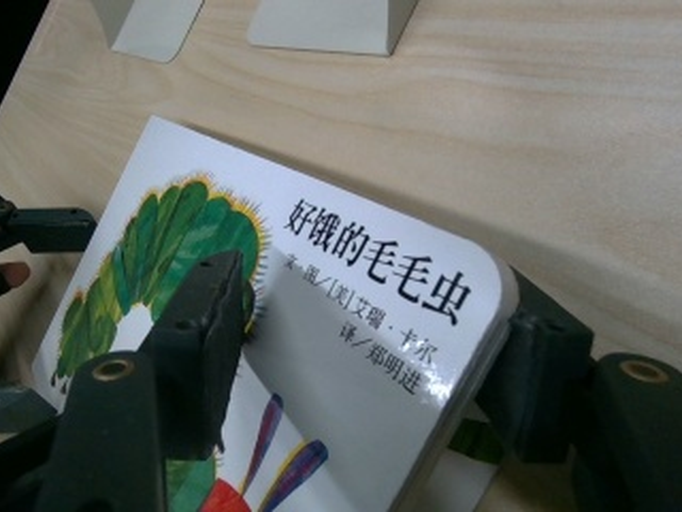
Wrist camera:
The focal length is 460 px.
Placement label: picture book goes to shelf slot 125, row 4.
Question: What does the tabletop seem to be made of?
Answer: It seems to be made of light-coloured wood or a wood-look laminate.

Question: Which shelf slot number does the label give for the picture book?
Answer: The label gives shelf slot 125.

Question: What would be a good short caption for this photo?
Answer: Robot gripper over a Chinese children's book

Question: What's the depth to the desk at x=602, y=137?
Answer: 11.0 cm

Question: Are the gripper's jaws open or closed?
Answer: The gripper's jaws are open.

